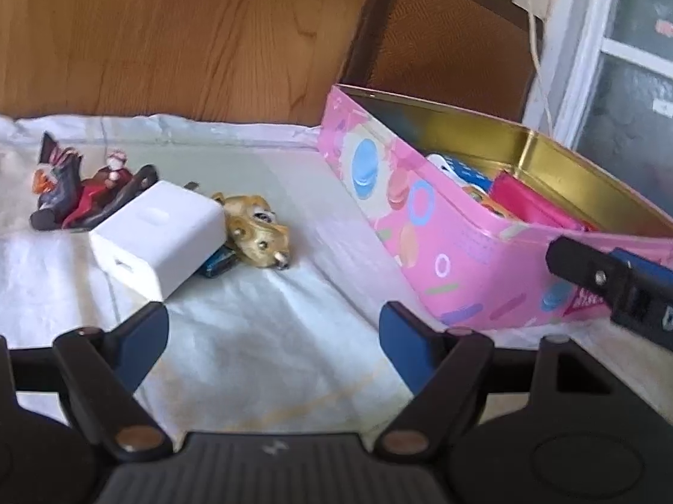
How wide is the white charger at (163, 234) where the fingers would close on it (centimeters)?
About 6.1 cm.
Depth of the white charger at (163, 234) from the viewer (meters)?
About 0.206 m.
